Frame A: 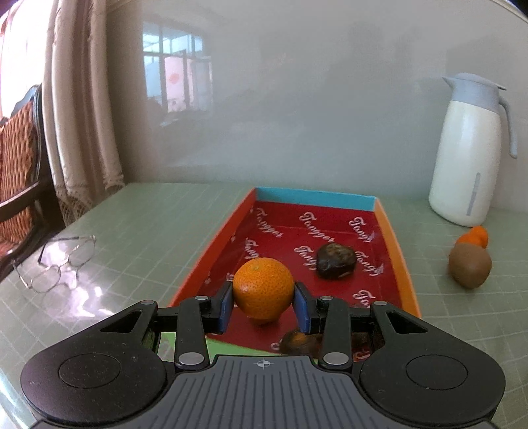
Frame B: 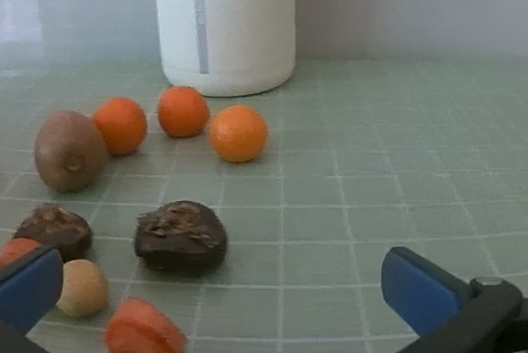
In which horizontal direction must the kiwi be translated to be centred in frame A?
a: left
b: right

a

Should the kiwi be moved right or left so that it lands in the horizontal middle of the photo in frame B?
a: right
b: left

a

